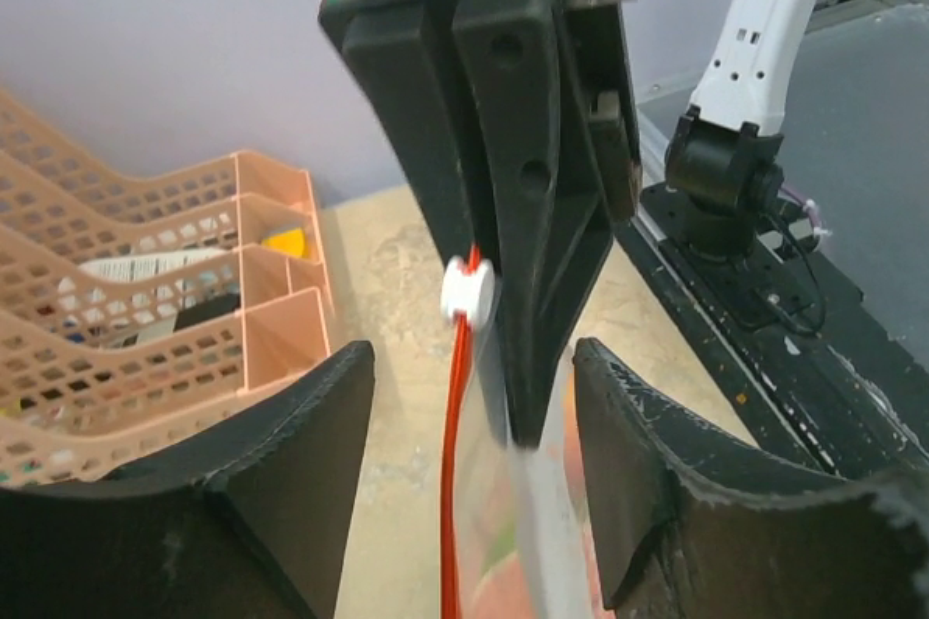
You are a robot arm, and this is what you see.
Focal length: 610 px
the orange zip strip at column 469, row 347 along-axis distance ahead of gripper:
0.6 cm
